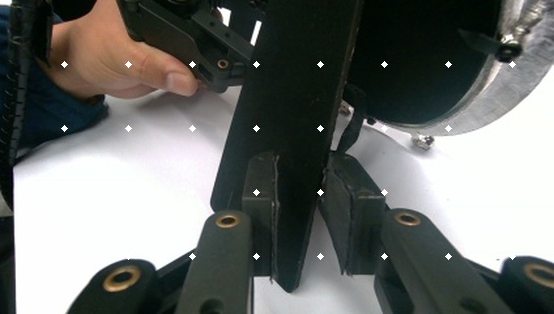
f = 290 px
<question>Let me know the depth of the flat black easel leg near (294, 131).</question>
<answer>3.9 in</answer>
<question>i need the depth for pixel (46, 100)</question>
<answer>8.5 in</answer>
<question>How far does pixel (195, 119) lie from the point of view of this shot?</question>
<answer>8.9 in</answer>
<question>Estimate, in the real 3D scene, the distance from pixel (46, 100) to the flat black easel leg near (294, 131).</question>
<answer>8.6 in</answer>
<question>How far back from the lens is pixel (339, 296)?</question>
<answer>4.9 in</answer>
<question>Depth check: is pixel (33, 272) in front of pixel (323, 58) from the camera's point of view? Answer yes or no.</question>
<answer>no</answer>
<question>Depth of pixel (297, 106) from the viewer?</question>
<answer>3.8 in</answer>
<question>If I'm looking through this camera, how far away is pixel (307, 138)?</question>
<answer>3.7 in</answer>
